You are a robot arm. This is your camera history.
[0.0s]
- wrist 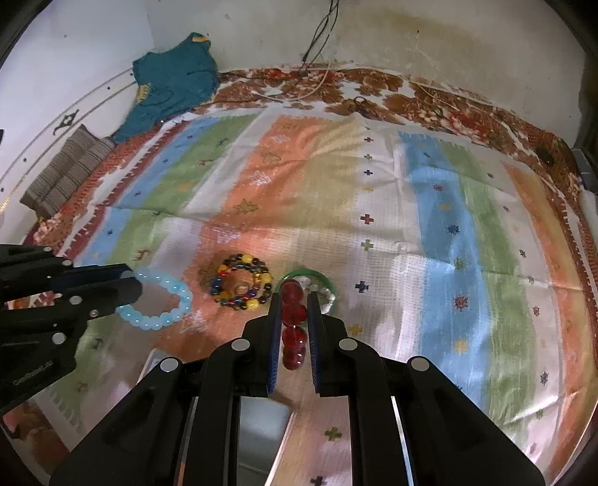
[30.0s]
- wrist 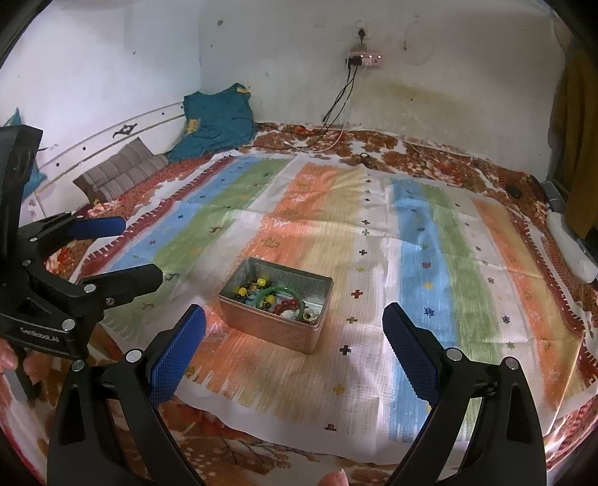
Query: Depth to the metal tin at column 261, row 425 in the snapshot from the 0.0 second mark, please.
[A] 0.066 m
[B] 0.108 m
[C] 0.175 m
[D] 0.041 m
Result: C
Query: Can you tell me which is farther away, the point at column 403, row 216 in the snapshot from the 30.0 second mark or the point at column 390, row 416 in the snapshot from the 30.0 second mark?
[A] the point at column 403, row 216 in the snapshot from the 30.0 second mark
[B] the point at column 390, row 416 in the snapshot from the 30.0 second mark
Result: A
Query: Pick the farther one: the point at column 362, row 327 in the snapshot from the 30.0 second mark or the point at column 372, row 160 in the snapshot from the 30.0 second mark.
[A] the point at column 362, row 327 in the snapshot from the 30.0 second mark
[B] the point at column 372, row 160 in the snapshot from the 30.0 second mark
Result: B
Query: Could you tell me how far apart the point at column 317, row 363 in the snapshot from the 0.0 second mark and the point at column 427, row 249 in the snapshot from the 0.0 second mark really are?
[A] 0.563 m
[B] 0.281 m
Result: B
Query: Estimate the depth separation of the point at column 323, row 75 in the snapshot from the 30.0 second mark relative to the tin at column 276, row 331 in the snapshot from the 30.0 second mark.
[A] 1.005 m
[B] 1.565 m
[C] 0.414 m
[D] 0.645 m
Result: D
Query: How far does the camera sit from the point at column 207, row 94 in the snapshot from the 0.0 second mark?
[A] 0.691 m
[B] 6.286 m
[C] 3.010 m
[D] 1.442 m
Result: A
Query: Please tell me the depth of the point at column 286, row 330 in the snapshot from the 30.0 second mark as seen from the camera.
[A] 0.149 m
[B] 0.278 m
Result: B
